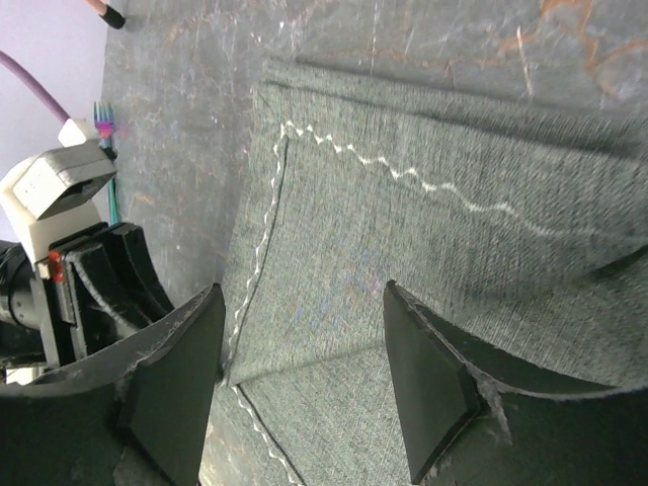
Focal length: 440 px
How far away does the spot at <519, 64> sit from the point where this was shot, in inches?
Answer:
Roughly 6.0 inches.
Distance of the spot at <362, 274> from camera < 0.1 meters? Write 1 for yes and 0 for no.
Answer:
0
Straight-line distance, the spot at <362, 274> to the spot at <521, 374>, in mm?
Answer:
Roughly 140 millimeters.
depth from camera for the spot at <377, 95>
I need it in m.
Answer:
Roughly 0.192 meters.
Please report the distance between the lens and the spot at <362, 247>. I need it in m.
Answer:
Roughly 0.215 meters.
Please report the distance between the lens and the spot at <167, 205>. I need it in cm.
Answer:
Roughly 42.6 centimeters.
